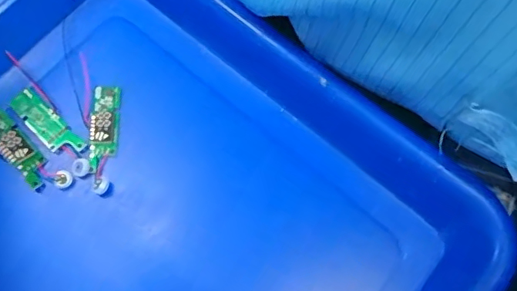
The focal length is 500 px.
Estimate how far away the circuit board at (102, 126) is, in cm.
23.3
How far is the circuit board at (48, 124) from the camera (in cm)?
23.1
